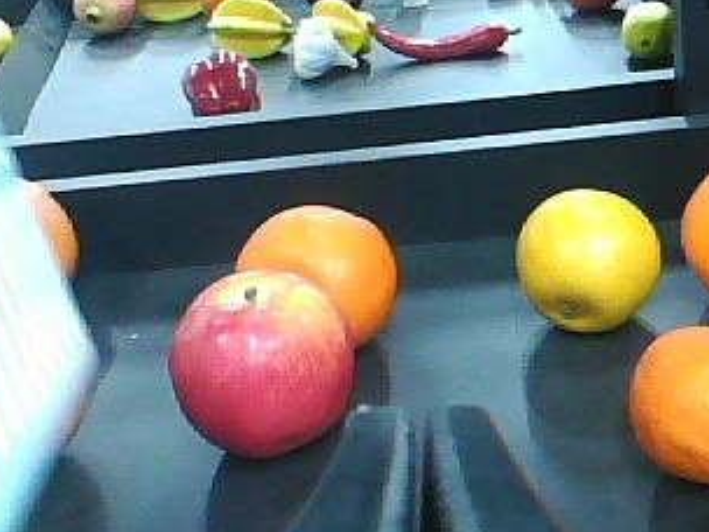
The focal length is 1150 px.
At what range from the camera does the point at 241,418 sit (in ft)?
1.925

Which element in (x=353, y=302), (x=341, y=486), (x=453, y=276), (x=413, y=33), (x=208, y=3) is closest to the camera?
(x=341, y=486)

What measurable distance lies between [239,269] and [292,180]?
0.454 ft

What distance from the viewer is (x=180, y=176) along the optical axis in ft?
2.750

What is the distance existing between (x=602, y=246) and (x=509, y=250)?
6.59 inches

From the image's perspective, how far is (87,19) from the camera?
1.511m

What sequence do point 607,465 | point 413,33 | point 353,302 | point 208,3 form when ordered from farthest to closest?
point 208,3, point 413,33, point 353,302, point 607,465

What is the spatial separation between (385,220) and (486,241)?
0.243 ft

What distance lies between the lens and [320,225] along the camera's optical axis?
27.33 inches

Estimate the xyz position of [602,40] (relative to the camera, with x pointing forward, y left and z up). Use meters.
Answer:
(1.244, -0.269, 0.244)

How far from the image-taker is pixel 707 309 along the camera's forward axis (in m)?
0.700

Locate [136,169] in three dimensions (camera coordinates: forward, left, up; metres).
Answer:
(0.950, 0.176, 0.078)

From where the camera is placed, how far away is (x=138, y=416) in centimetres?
68.4

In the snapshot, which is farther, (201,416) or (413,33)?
(413,33)

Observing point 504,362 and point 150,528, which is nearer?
point 150,528

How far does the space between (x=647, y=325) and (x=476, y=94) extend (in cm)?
28.9

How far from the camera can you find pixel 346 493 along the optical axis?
0.323ft

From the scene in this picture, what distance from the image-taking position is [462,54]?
4.090 feet

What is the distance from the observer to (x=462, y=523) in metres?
0.093

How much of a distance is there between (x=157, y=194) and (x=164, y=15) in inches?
31.04

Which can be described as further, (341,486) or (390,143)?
(390,143)

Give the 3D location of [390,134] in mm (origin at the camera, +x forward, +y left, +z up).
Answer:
(920, -28, 104)

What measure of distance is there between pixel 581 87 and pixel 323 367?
1.349 ft
